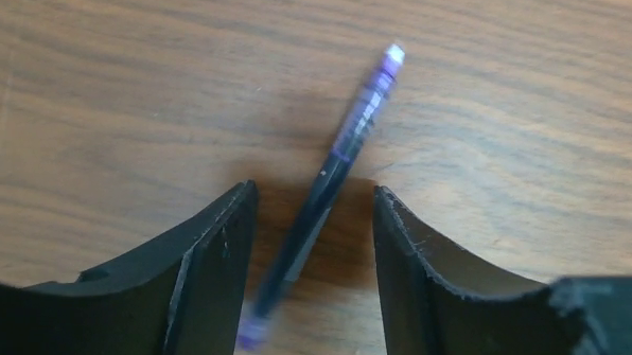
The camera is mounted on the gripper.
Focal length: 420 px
What is the lateral distance, with direction, from the gripper tips to the pen located at (x=282, y=274) in cm? Just the number. Positive means left.
Answer: 1.1
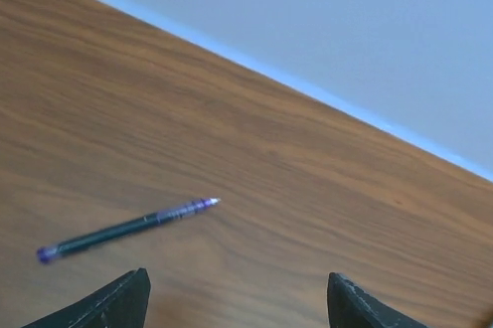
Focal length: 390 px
What is the lateral distance, with direction, from the gripper tips to the dark purple pen located at (x=49, y=253) in cm? Just the number. Use signs: + is left.
Answer: 12.2
